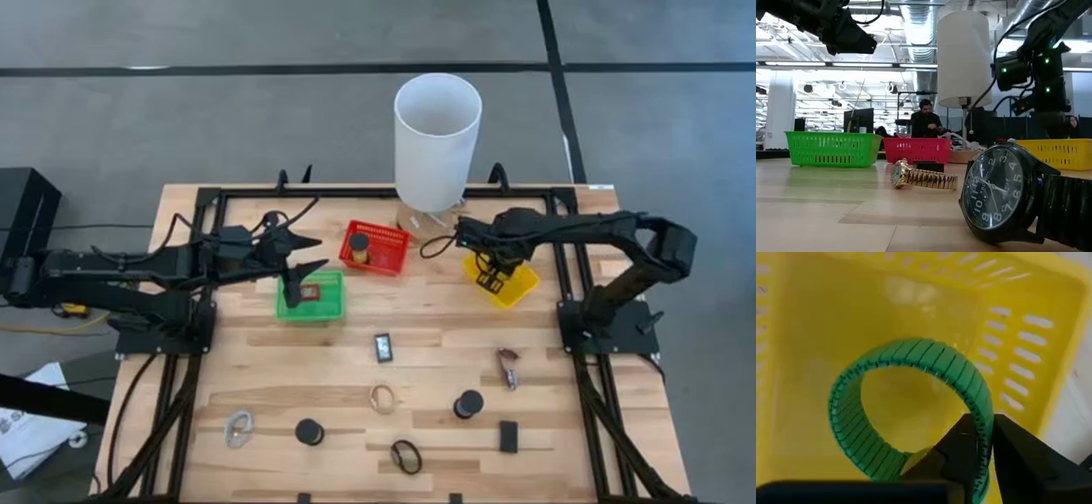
Looking at the yellow basket at pixel (1052, 325) and the spot at pixel (924, 325), what sits nearer the lens is the yellow basket at pixel (1052, 325).
The scene depth at the spot at pixel (863, 459) is twelve centimetres.
From the viewpoint of this photo, the spot at pixel (904, 293) is twelve centimetres away.
The z-distance from the camera to the spot at pixel (875, 377) is thirteen centimetres.
From where the picture was taken, the spot at pixel (777, 288) is about eleven centimetres away.
